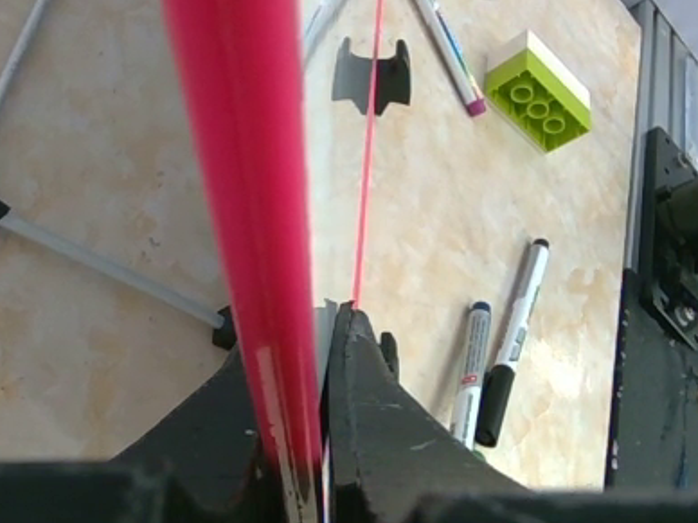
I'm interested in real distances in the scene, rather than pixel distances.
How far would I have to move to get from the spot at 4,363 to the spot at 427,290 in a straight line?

201 mm

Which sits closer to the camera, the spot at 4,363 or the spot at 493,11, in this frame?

the spot at 4,363

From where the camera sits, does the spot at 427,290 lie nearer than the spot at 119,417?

no

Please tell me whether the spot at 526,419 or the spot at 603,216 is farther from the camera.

the spot at 603,216

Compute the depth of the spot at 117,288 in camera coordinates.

249 mm

